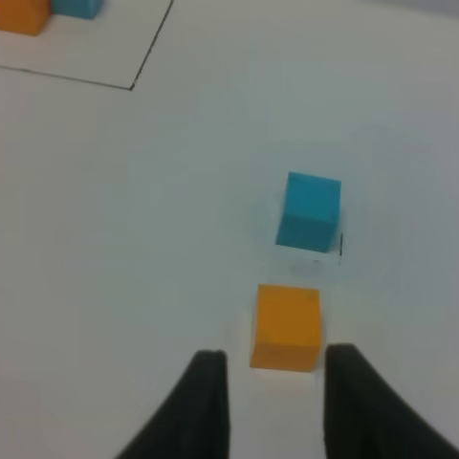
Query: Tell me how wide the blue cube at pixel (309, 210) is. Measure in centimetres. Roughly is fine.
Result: About 4 cm.
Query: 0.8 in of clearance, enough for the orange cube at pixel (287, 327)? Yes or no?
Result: No.
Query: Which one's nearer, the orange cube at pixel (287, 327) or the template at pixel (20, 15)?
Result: The orange cube.
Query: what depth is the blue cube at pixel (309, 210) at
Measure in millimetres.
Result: About 412 mm.
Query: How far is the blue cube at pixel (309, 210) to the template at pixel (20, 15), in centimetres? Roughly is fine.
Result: About 34 cm.
